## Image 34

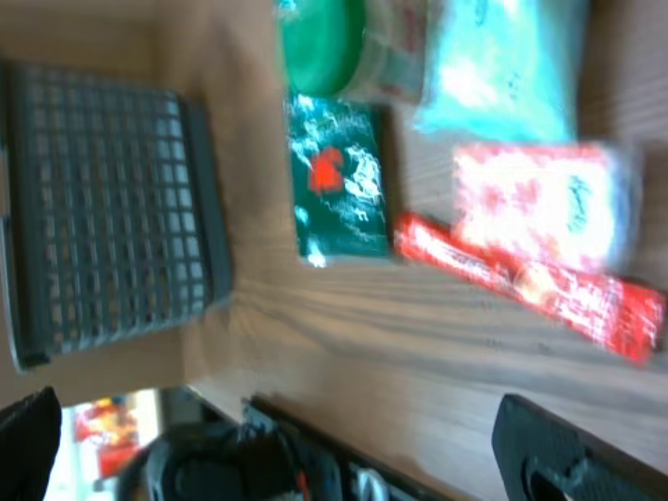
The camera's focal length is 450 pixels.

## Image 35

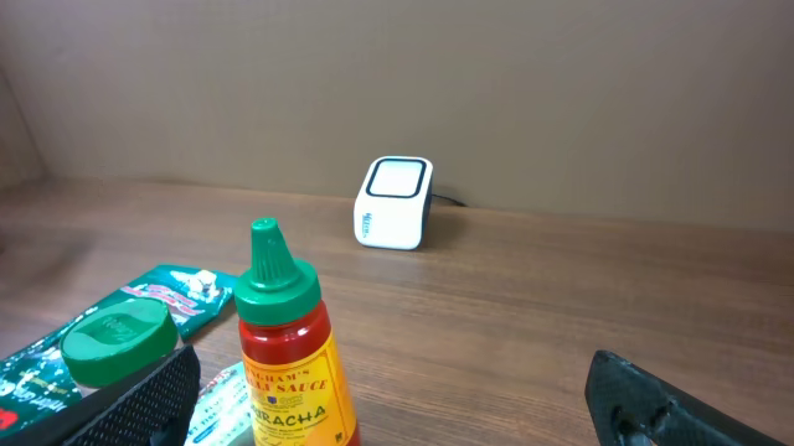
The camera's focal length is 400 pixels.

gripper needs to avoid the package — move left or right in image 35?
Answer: right
